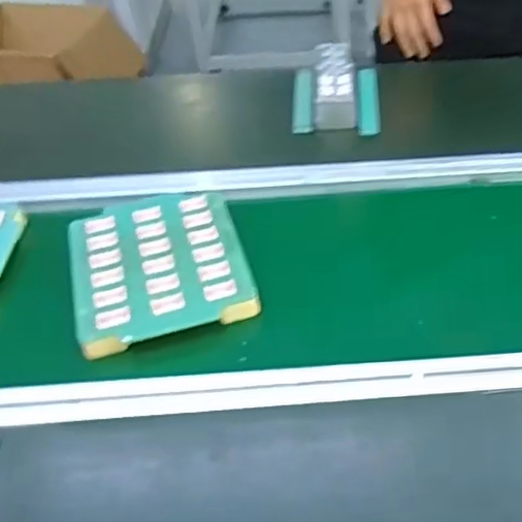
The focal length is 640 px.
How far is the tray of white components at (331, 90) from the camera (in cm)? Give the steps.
Edges: (336, 43), (336, 130)
Real span: about 13.4 cm
Span in pixels = 130 - 43 = 87 px
Distance from the camera = focal length * real span / span in pixels = 640 * 13.4 / 87 = 98.6 cm
